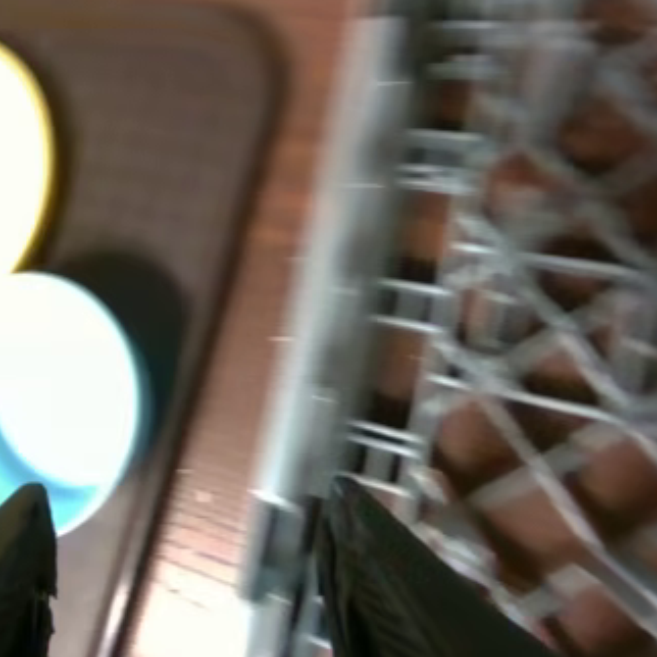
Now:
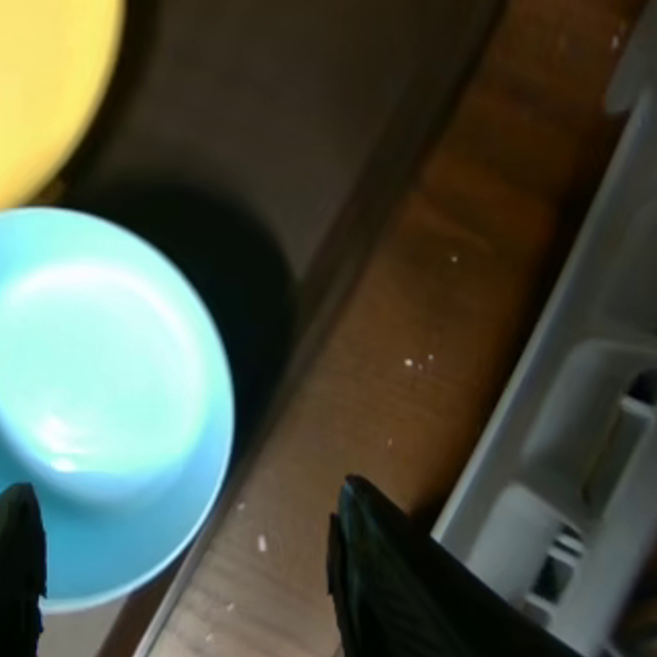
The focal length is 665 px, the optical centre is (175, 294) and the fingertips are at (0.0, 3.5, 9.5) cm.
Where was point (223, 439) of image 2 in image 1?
[141, 419]
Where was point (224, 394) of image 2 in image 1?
[139, 387]
